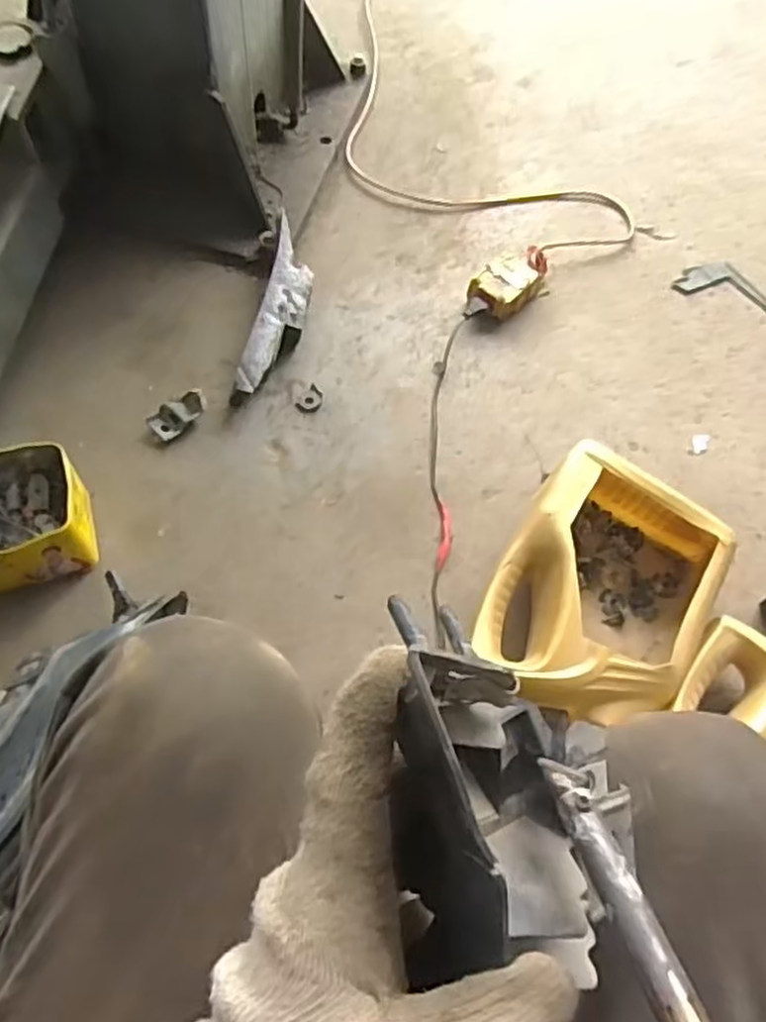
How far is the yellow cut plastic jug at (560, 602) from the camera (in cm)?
76.2
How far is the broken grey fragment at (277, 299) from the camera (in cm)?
94.7
